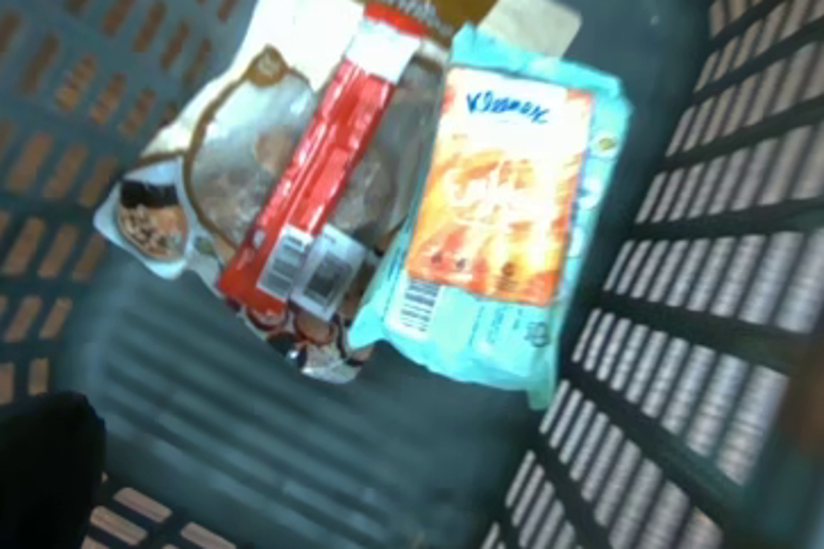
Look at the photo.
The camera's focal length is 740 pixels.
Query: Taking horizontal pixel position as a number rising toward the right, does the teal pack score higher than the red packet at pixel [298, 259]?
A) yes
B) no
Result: A
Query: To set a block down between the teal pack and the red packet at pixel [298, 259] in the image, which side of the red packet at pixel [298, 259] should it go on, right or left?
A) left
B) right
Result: B
